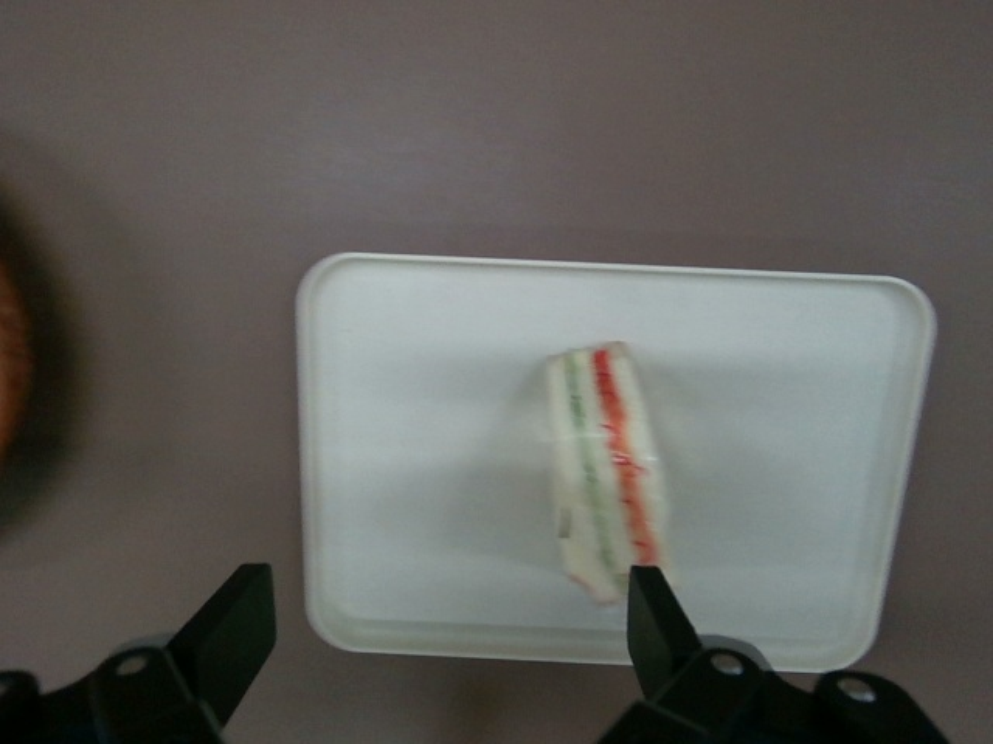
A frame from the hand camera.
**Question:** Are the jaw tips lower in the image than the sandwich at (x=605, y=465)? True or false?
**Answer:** True

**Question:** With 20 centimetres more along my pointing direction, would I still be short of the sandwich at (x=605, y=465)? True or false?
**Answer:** False

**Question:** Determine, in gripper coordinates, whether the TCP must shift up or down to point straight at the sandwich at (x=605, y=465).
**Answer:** Down

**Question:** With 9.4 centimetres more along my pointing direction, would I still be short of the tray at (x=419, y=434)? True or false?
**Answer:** True

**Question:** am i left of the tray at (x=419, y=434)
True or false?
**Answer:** False

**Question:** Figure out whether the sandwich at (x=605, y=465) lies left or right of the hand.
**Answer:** Right

